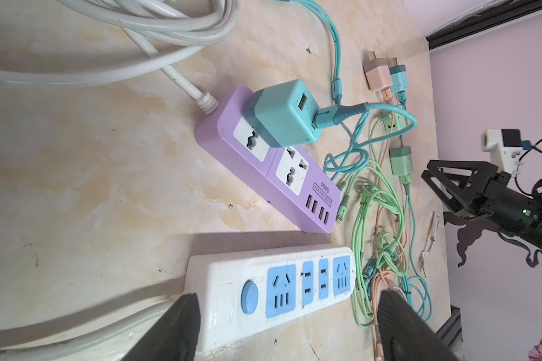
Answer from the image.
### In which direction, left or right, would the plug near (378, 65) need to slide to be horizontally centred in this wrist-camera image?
left

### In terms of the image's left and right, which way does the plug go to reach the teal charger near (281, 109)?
left

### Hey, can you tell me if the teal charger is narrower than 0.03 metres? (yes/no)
no

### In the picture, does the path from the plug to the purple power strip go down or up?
down

